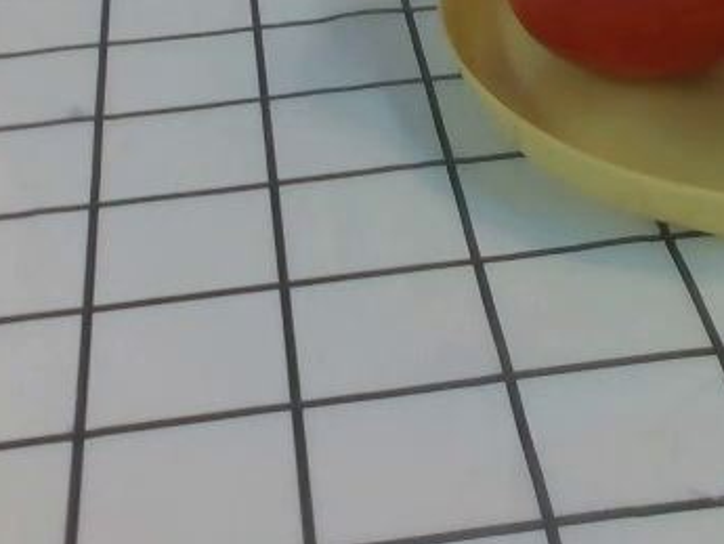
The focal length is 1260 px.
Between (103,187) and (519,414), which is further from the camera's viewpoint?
(103,187)

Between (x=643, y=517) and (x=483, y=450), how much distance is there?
36 millimetres

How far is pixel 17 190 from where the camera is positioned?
1.130 feet

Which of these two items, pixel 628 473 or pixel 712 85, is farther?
pixel 712 85

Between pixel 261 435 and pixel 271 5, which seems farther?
pixel 271 5

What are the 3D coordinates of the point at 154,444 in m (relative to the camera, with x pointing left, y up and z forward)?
(0.045, -0.037, 0.277)

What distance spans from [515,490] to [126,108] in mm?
174

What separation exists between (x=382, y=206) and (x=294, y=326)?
0.153ft

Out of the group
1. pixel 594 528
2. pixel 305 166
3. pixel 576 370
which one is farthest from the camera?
pixel 305 166

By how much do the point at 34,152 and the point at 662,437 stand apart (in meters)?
0.191

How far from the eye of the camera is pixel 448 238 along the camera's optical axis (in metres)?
0.318

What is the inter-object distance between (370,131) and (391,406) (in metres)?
0.100

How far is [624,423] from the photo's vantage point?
0.890ft

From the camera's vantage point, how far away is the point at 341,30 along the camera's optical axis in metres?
0.390

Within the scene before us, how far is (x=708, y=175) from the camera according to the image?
0.327 meters

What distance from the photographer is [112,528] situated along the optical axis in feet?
0.858

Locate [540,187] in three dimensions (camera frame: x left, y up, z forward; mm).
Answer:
(-46, 22, 329)

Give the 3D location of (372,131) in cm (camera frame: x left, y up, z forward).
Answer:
(-0.3, 3.9, 35.1)

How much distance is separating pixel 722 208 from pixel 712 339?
31mm

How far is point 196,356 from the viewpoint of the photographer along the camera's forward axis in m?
0.294

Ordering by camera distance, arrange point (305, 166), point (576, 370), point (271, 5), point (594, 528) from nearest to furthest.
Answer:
point (594, 528)
point (576, 370)
point (305, 166)
point (271, 5)

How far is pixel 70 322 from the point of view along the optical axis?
30.6 cm

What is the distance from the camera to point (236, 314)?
0.996ft
